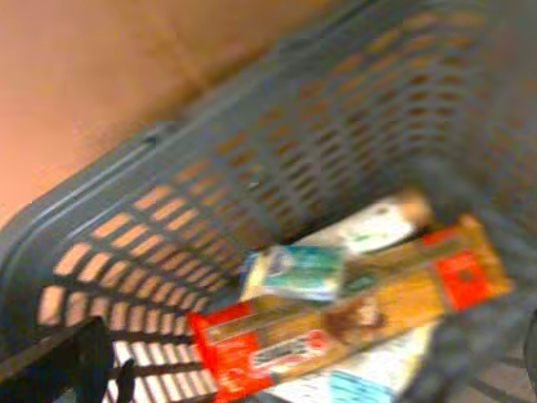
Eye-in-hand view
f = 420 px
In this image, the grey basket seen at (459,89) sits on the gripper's right.
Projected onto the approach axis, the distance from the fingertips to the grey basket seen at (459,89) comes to 12.1 inches.
